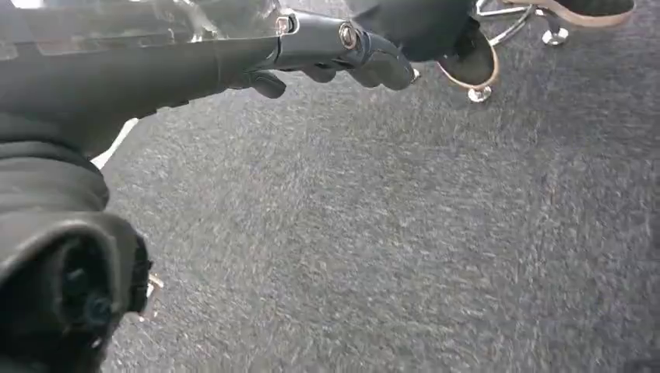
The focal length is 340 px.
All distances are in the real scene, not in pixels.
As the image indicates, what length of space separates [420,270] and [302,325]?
26.4cm

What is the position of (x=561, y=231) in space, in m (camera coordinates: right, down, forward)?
(0.377, 0.072, 0.543)

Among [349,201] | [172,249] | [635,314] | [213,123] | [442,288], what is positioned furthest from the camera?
[213,123]

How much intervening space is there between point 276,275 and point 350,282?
0.19m

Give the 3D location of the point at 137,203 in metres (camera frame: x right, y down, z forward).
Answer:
(-0.710, 0.057, 1.246)

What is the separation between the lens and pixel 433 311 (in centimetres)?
57.7

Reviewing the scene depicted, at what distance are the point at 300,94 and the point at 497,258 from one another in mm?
776

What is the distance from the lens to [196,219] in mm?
1032

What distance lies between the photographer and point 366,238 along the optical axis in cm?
71.4

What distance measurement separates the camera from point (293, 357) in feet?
2.16

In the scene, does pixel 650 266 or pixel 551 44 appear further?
pixel 551 44

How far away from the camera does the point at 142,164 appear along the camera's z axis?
139.4 cm

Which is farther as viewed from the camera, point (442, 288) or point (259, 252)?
point (259, 252)

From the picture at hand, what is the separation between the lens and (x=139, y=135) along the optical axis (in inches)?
61.51

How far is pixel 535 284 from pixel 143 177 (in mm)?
1342

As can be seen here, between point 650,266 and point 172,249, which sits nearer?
point 650,266

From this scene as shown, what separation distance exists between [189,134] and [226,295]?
2.482ft

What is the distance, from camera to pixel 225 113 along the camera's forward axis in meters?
1.28

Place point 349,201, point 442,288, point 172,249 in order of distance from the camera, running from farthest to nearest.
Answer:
1. point 172,249
2. point 349,201
3. point 442,288

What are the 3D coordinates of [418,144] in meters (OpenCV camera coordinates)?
(0.204, -0.100, 0.771)

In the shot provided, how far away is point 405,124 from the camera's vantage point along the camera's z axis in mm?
819

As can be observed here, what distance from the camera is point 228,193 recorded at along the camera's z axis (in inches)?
40.12

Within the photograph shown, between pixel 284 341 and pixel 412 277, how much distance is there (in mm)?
292
